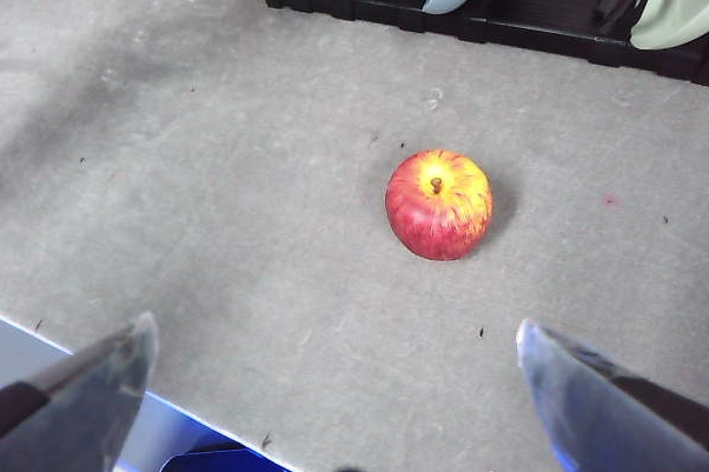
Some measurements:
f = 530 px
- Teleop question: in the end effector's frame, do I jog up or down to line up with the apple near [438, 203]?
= down
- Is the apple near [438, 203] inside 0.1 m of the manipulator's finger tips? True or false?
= false
